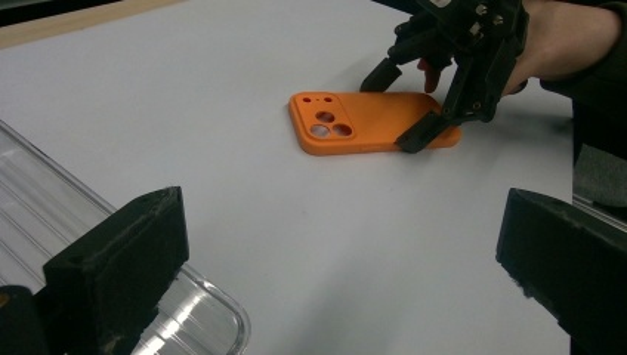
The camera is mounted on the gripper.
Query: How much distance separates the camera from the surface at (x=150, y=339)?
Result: Around 0.154 metres.
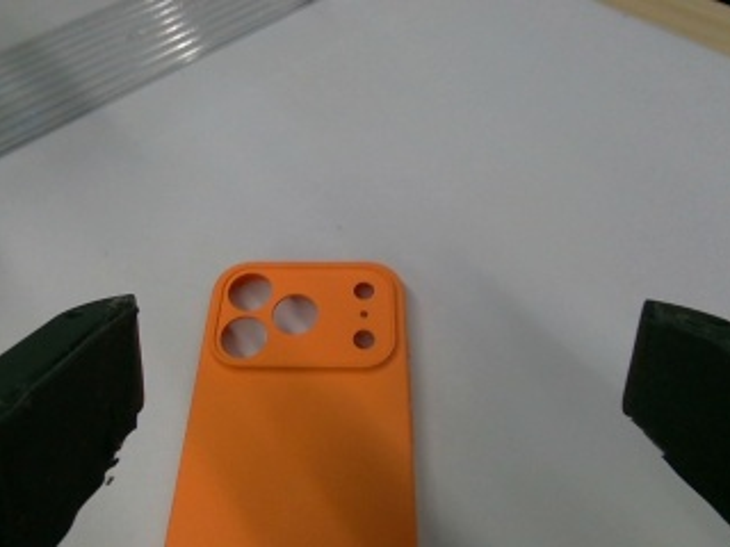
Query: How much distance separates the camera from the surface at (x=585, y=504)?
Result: Around 0.162 metres.
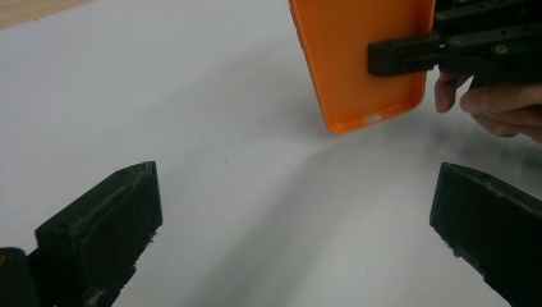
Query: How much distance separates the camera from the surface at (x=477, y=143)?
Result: Around 0.277 metres.
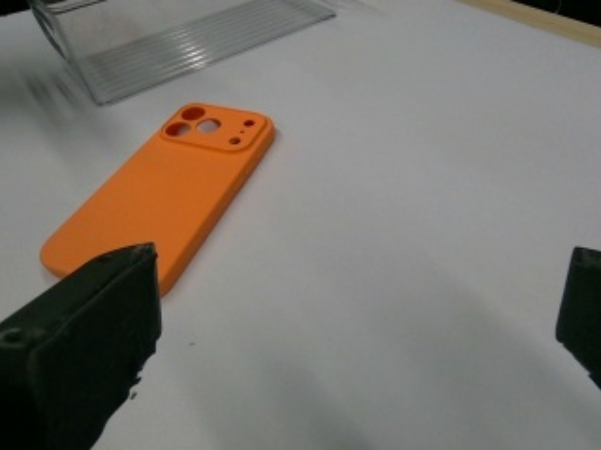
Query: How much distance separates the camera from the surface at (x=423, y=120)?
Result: Around 0.287 metres.
